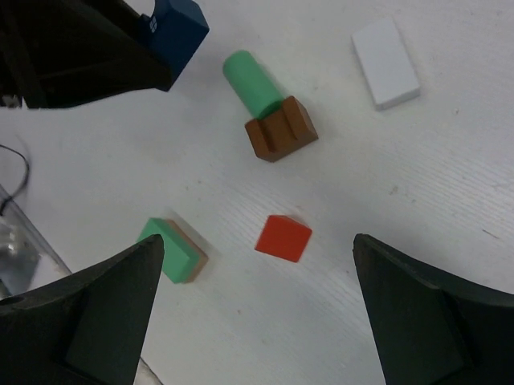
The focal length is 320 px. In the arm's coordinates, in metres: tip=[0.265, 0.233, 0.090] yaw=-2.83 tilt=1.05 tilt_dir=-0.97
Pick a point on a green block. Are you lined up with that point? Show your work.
Green block: at (181, 257)
Going straight down, the gripper lands at: (322, 234)
Offset right in the picture ≈ -0.116 m
Offset up in the picture ≈ -0.020 m
Picture right, in the arm's axes = (cos(yaw), sin(yaw)) = (cos(-2.83), sin(-2.83)) = (-0.952, -0.307)
Picture up, in the arm's axes = (-sin(yaw), cos(yaw)) = (0.307, -0.952)
Move = offset right * picture right + offset up * picture up = -0.116 * (-0.952, -0.307) + (-0.020) * (0.307, -0.952) = (0.104, 0.055) m
Goal = tip + move = (0.265, 0.233) + (0.104, 0.055) = (0.369, 0.288) m
Distance to move = sqrt(0.104^2 + 0.055^2) = 0.118 m
Lined up (within 0.02 m)? 0.118 >= 0.02, so no
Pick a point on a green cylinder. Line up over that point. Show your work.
Green cylinder: at (243, 72)
Going straight down, the gripper lands at: (322, 234)
Offset right in the picture ≈ -0.054 m
Offset up in the picture ≈ 0.130 m
Picture right, in the arm's axes = (cos(yaw), sin(yaw)) = (cos(-2.83), sin(-2.83)) = (-0.952, -0.307)
Picture up, in the arm's axes = (-sin(yaw), cos(yaw)) = (0.307, -0.952)
Move = offset right * picture right + offset up * picture up = -0.054 * (-0.952, -0.307) + 0.130 * (0.307, -0.952) = (0.091, -0.107) m
Goal = tip + move = (0.265, 0.233) + (0.091, -0.107) = (0.356, 0.126) m
Distance to move = sqrt(0.091^2 + (-0.107)^2) = 0.140 m
Lined up before moving (within 0.02 m)? 0.140 >= 0.02, so no
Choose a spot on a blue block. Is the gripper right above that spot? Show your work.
Blue block: at (175, 30)
Going straight down, the gripper lands at: (322, 234)
Offset right in the picture ≈ -0.069 m
Offset up in the picture ≈ 0.132 m
Picture right, in the arm's axes = (cos(yaw), sin(yaw)) = (cos(-2.83), sin(-2.83)) = (-0.952, -0.307)
Picture up, in the arm's axes = (-sin(yaw), cos(yaw)) = (0.307, -0.952)
Move = offset right * picture right + offset up * picture up = -0.069 * (-0.952, -0.307) + 0.132 * (0.307, -0.952) = (0.106, -0.104) m
Goal = tip + move = (0.265, 0.233) + (0.106, -0.104) = (0.371, 0.129) m
Distance to move = sqrt(0.106^2 + (-0.104)^2) = 0.148 m
Lined up (within 0.02 m)? 0.148 >= 0.02, so no
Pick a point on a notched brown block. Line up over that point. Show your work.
Notched brown block: at (275, 135)
Going straight down, the gripper lands at: (322, 234)
Offset right in the picture ≈ -0.028 m
Offset up in the picture ≈ 0.074 m
Picture right, in the arm's axes = (cos(yaw), sin(yaw)) = (cos(-2.83), sin(-2.83)) = (-0.952, -0.307)
Picture up, in the arm's axes = (-sin(yaw), cos(yaw)) = (0.307, -0.952)
Move = offset right * picture right + offset up * picture up = -0.028 * (-0.952, -0.307) + 0.074 * (0.307, -0.952) = (0.049, -0.062) m
Goal = tip + move = (0.265, 0.233) + (0.049, -0.062) = (0.314, 0.171) m
Distance to move = sqrt(0.049^2 + (-0.062)^2) = 0.079 m
Lined up before moving (within 0.02 m)? 0.079 >= 0.02, so no
